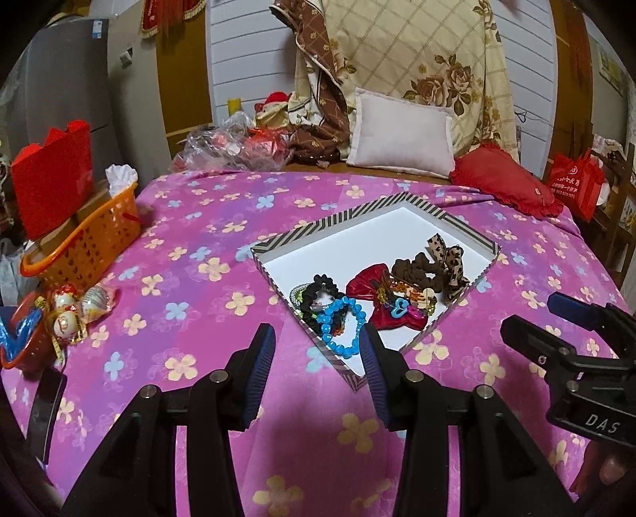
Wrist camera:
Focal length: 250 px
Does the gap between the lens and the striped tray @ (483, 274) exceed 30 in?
no

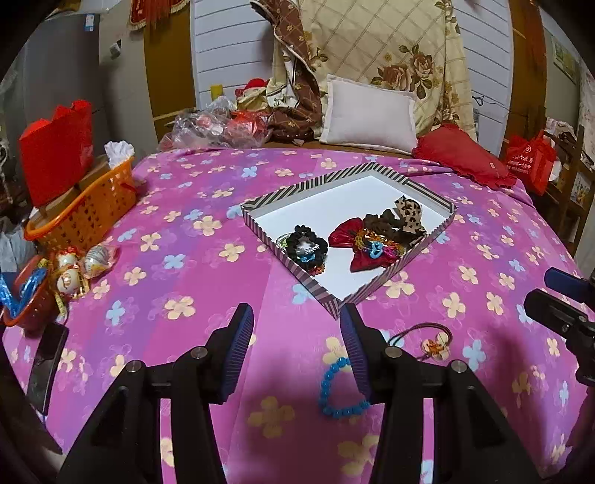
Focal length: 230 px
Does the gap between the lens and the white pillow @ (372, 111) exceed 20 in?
yes

